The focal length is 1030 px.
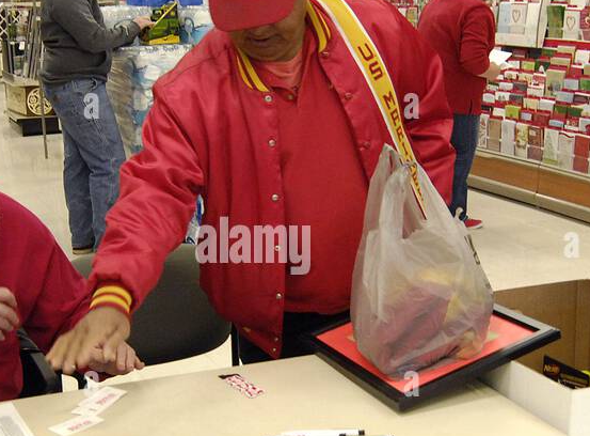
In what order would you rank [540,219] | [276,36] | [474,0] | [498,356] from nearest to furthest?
1. [498,356]
2. [276,36]
3. [474,0]
4. [540,219]

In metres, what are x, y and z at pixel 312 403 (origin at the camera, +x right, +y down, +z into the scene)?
(0.03, 0.30, 1.68)

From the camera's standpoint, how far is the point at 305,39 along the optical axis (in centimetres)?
209

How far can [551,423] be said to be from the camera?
5.10 ft

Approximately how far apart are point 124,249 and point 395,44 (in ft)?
2.54

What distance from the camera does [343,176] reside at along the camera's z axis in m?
2.08

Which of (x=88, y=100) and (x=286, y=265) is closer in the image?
(x=286, y=265)

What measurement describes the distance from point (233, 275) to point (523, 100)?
6.01 m

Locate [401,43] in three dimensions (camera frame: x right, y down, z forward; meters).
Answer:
(0.22, -0.36, 2.19)

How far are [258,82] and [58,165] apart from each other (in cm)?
804

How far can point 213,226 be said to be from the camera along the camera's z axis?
209cm

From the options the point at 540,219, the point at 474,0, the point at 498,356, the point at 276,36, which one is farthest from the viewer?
the point at 540,219

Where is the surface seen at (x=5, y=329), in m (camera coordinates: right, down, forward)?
(-0.56, 0.22, 1.97)

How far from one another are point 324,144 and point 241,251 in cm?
27

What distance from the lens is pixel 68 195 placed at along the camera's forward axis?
21.1 ft

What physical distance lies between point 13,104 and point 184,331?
10438 mm

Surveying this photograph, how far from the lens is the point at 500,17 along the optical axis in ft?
26.1

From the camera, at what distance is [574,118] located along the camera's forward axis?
7.20 m

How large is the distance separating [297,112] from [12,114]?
10773 millimetres

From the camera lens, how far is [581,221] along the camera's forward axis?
705 cm

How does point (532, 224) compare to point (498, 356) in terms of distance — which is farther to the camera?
point (532, 224)

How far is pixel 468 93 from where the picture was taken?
6247mm

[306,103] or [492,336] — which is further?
[306,103]
